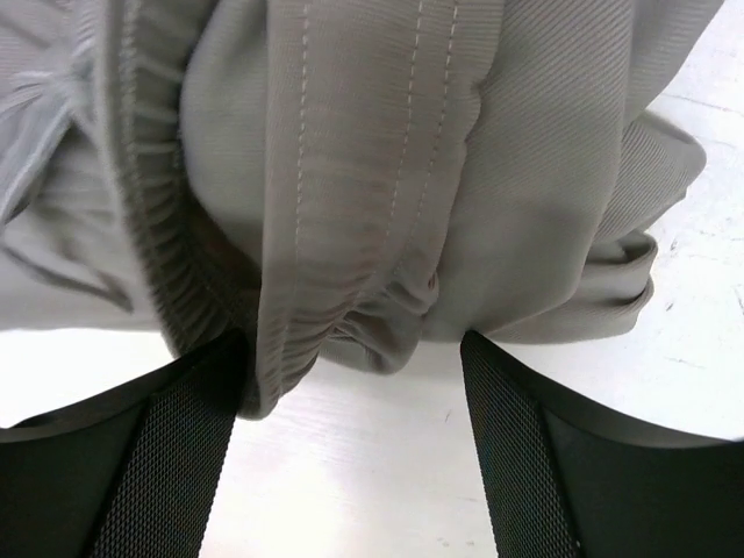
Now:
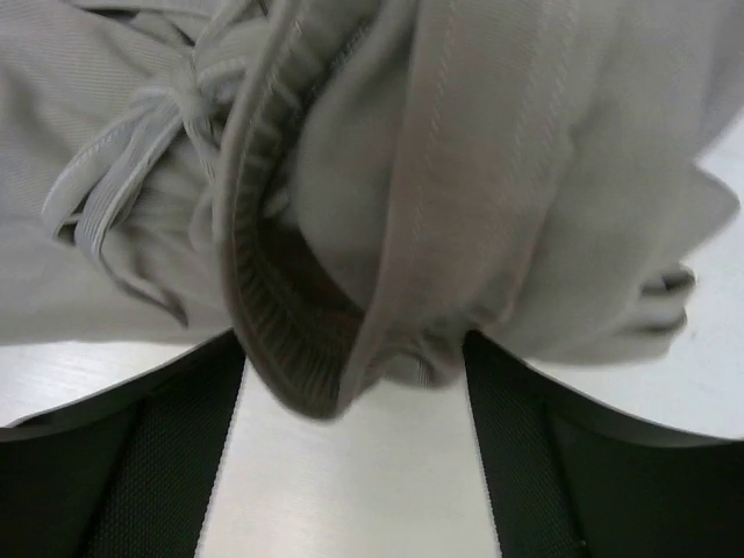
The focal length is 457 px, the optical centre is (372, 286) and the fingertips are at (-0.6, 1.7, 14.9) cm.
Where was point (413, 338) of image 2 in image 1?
[333, 320]
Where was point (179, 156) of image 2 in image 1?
[84, 135]
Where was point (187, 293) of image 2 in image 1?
[127, 277]
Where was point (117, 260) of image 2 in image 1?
[41, 244]
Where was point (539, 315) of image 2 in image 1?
[474, 290]
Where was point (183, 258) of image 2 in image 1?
[112, 239]
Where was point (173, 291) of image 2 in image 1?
[112, 275]
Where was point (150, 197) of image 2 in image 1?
[63, 177]
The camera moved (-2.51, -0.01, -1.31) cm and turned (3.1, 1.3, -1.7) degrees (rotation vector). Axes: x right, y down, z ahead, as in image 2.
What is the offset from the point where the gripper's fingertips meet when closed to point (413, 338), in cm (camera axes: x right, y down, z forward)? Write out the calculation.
Same point in image 1: (333, 320)
Lens distortion: small
With the camera's turn undone = (333, 320) rotated by (-3.1, -1.3, 1.7) degrees = (321, 344)
Disparity in x = 321 - 413 = -92 px
Pixels from centre = 321 - 372 = -51 px
Depth = (focal length * move right - pixels from centre * move ahead) / disparity = (457 * (-2.51) - (-51) * (-1.31)) / (-92) = (-1147.07 - 66.81) / (-92) = -1213.88 / (-92) = 13.2 cm
Right of the camera = (x - centre x) * depth / focal length = (413 - 372) * 13.2 / 457 = 1.2 cm
Down from the camera = (y - centre y) * depth / focal length = (338 - 286) * 13.2 / 457 = 1.5 cm
From the fingertips = (right, down, depth) - fingertips = (1.2, 1.5, 13.2) - (-0.6, 1.7, 14.9) = (1.8, -0.2, -1.7) cm
Is that point where the fingertips would close? maybe
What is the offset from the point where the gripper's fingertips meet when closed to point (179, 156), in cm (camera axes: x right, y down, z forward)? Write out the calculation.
Same point in image 1: (84, 135)
Lens distortion: small
With the camera's turn undone = (84, 135) rotated by (-3.1, -1.3, 1.7) degrees = (79, 151)
Disparity in x = 79 - 179 = -100 px
Pixels from centre = 79 - 372 = -293 px
Depth = (focal length * move right - pixels from centre * move ahead) / disparity = (457 * (-2.51) - (-293) * (-1.31)) / (-100) = (-1147.07 - 383.83) / (-100) = -1530.9 / (-100) = 15.3 cm
Right of the camera = (x - centre x) * depth / focal length = (179 - 372) * 15.3 / 457 = -6.5 cm
Down from the camera = (y - centre y) * depth / focal length = (156 - 286) * 15.3 / 457 = -4.4 cm
From the fingertips = (right, down, depth) - fingertips = (-6.5, -4.4, 15.3) - (-0.6, 1.7, 14.9) = (-5.9, -6.1, 0.4) cm
Is that point where the fingertips would close? no
